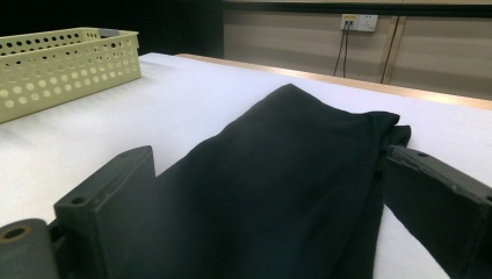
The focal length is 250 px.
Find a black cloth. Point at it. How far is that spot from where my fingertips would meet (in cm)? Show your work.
Where the fingertips would meet: pixel (265, 154), depth ~ 11.2 cm
Black cloth: pixel (268, 198), depth ~ 19.7 cm
Ahead = object depth - fingertip depth = 19.7 - 11.2 = 8.5 cm
Right of the fingertips ~ 0.9 cm
Down from the fingertips ~ 3.9 cm
Total distance = sqrt(ahead**2 + right**2 + down**2) = sqrt(8.5**2 + 0.9**2 + 3.9**2) = 9.4 cm
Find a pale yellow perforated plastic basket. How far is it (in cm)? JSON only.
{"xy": [62, 64], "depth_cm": 37.7}
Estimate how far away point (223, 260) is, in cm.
16.0
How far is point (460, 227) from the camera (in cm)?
6.2
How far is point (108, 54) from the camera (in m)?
0.427
